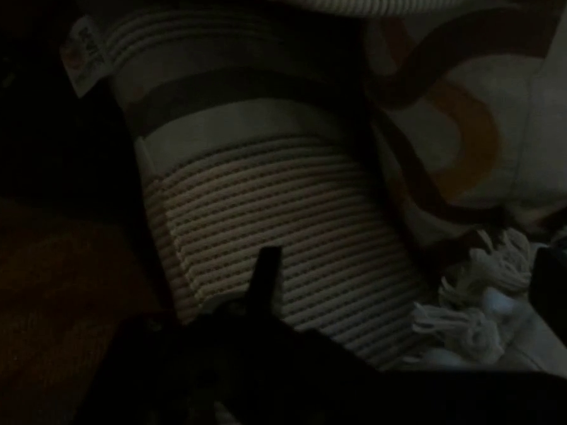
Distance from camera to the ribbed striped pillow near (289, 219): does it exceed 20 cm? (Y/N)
Y

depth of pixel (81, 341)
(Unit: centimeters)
It's roughly 32.2 cm from the lens.

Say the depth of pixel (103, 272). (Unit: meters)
That's 0.362 m.

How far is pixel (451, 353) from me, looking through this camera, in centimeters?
Somewhere near 19.3 cm.

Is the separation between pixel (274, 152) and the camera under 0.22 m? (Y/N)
N

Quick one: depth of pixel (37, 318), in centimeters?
Roughly 33.1 cm.

